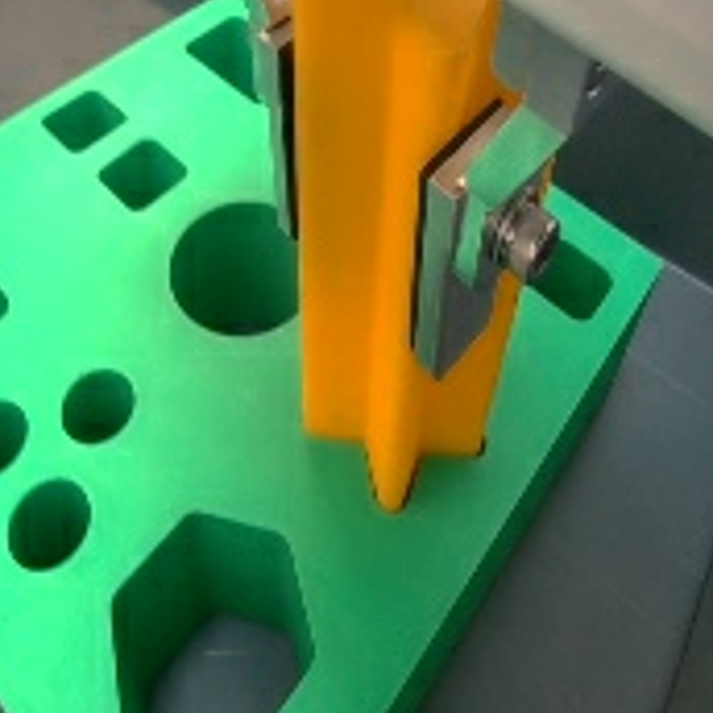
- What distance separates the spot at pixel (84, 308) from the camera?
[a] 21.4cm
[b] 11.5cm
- [a] 21.4cm
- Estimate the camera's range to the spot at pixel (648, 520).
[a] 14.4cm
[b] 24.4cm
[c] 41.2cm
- [b] 24.4cm
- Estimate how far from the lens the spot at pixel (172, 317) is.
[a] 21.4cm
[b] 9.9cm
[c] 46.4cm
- [a] 21.4cm
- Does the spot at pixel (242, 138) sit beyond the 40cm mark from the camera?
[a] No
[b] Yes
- [a] No
